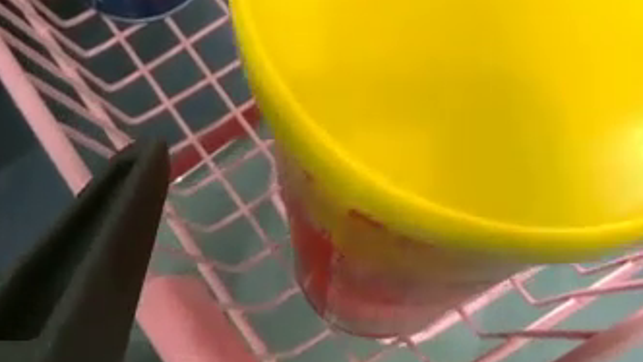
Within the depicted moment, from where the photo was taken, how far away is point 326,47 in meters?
0.08

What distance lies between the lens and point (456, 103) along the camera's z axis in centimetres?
7.5

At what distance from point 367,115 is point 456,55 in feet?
0.04

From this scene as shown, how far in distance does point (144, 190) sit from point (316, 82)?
5.4 centimetres

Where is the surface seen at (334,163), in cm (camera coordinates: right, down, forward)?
(0.2, -0.2, 7.6)

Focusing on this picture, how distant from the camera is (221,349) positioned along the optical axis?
0.576ft

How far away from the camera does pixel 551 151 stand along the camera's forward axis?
7.3 centimetres

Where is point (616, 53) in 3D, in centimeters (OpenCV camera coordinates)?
(3.5, -1.5, 7.5)

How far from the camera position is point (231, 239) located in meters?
0.91

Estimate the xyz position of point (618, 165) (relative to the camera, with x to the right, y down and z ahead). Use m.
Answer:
(0.034, -0.002, 0.072)

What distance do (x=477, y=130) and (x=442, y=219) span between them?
1.1 centimetres

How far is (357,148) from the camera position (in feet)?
0.25

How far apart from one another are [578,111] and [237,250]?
0.85 m

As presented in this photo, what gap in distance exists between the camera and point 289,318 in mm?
918

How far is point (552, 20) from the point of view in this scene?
0.08 meters

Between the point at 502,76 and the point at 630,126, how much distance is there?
1.6cm

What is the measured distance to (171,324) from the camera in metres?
0.17

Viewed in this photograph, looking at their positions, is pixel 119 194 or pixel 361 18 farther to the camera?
pixel 119 194

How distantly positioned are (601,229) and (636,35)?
2.4cm

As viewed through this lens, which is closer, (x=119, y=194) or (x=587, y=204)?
(x=587, y=204)
